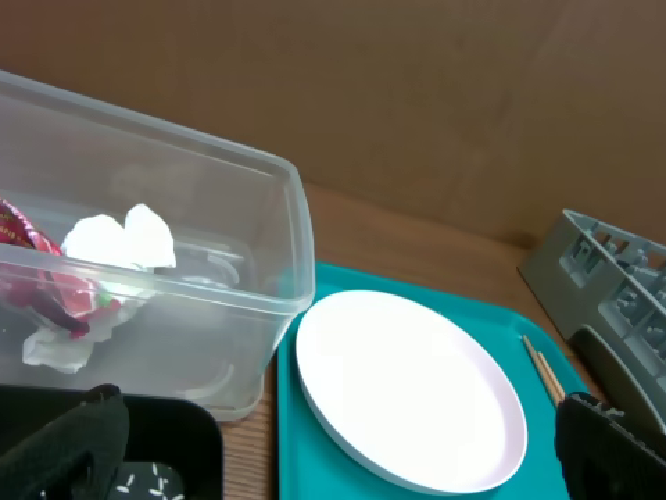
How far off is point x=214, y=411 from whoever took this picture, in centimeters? About 26.3 cm from the camera.
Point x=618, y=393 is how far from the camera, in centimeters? Its depth is about 44.5 cm.
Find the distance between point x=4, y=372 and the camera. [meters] The depth is 0.221 m.
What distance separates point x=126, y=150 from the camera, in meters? The camera is 0.341 m from point x=126, y=150.
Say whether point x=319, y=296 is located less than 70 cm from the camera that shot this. yep
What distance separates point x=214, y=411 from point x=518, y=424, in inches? They're about 8.9 in apart.
